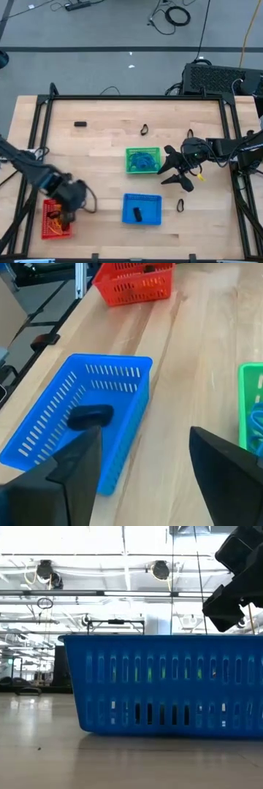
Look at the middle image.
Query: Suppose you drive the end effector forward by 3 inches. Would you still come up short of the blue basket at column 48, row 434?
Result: Yes.
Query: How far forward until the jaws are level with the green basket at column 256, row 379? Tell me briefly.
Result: Roughly 4.6 inches ahead of the tips.
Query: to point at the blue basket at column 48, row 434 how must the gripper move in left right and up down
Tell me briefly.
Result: 3.9 inches left and 3.3 inches down in the gripper frame.
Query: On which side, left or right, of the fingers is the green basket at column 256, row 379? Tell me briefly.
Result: The green basket at column 256, row 379? right.
